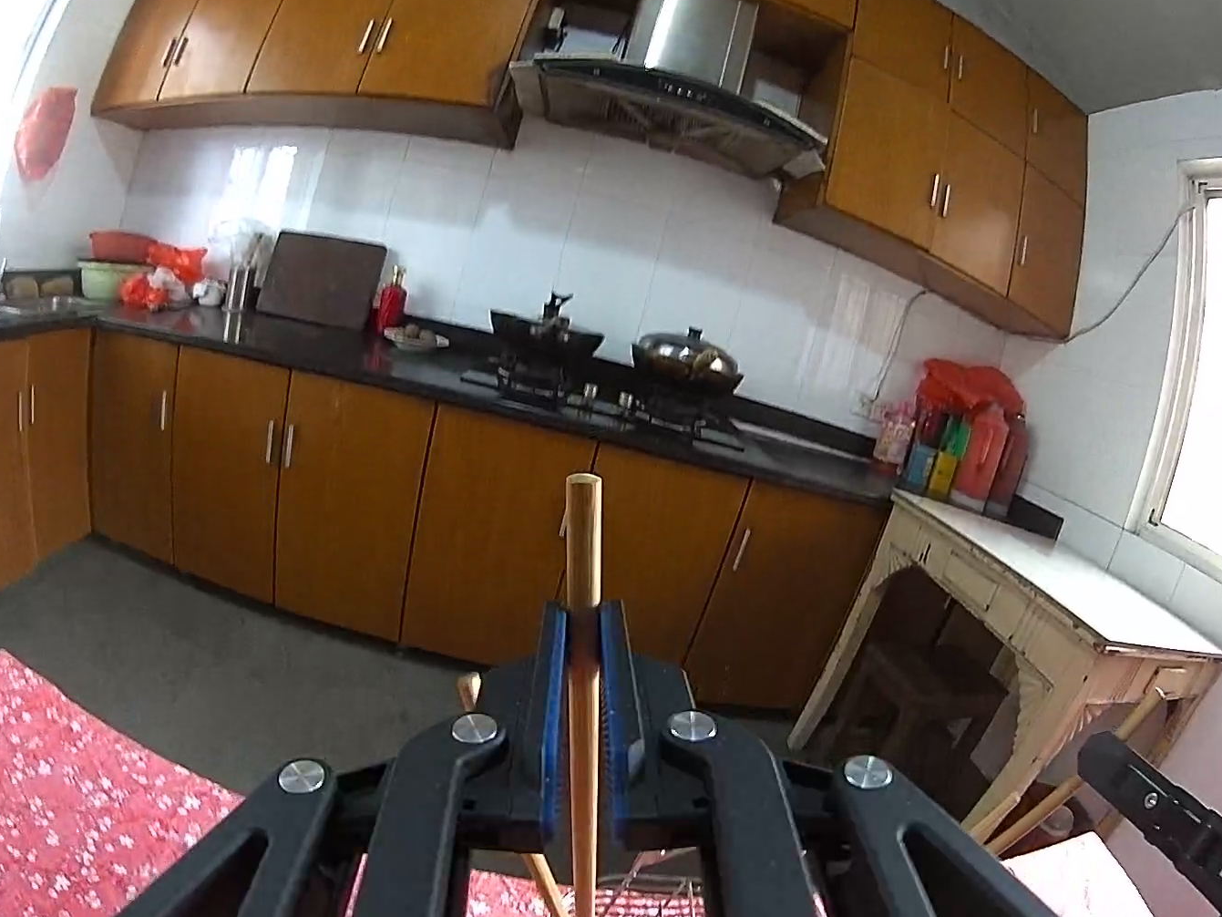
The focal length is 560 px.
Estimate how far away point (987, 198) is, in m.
1.278
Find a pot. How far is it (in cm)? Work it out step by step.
Pixel: (690, 363)
Edge pixels: (642, 337), (740, 381)
Size in pixels = sqrt((740 - 642)**2 + (381 - 337)**2) = 107 px
Physical size ~ 28.8 cm
Depth = focal length * physical size / size in pixels = 560 * 28.8 / 107 = 150.7 cm
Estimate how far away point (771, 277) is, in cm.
170.8
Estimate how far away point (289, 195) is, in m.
1.582
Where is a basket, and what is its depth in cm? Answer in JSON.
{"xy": [650, 914], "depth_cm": 29.7}
